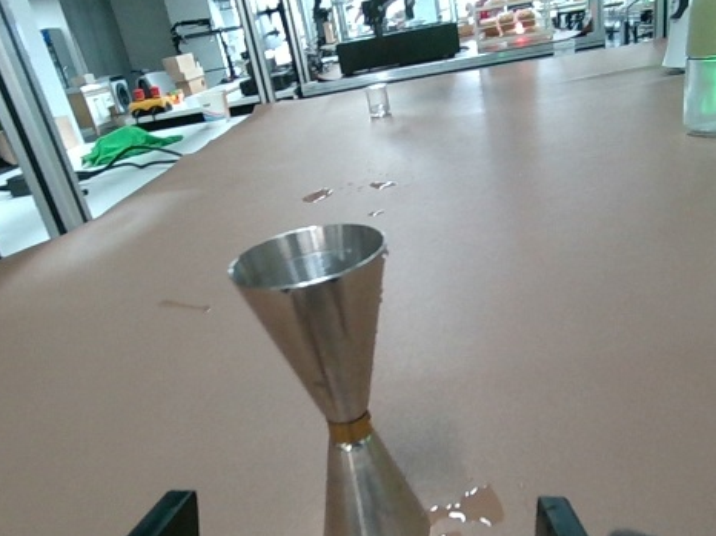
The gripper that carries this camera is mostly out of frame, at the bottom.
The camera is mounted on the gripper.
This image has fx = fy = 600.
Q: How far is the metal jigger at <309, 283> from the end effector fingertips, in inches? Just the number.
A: 2.7
